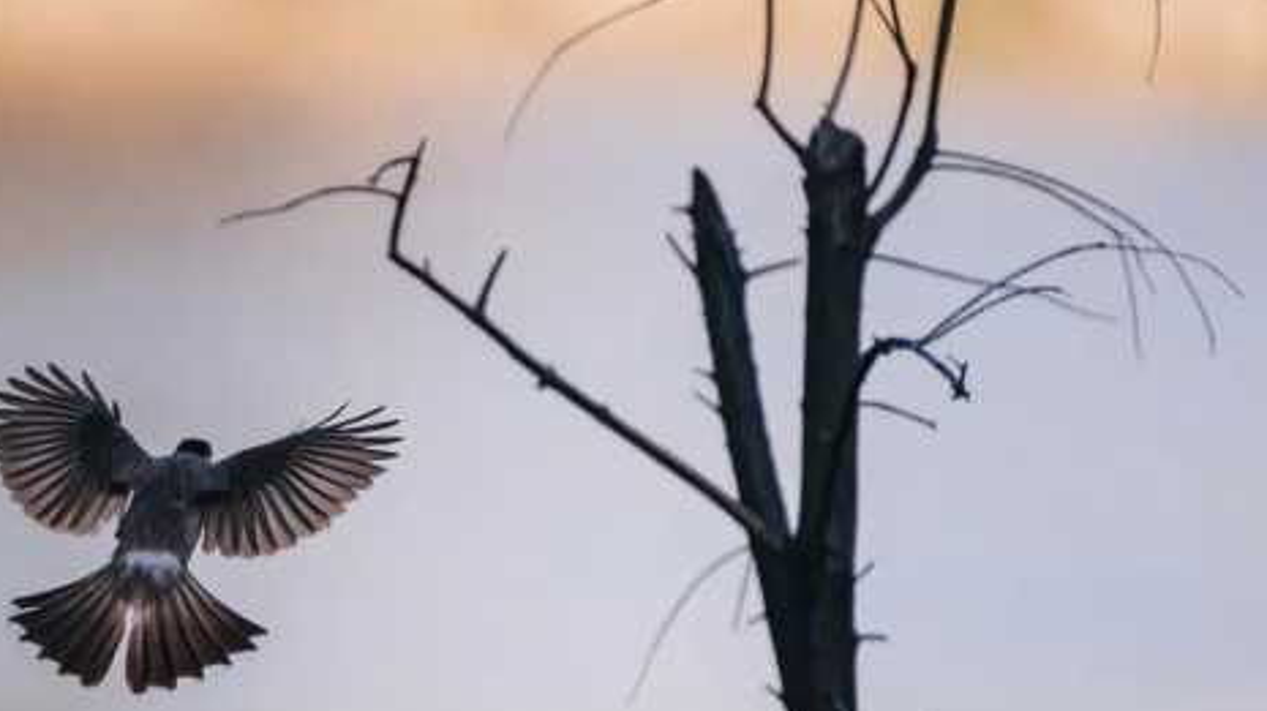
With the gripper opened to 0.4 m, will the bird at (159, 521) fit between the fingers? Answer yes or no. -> yes
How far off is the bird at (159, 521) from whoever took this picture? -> 2.28 m
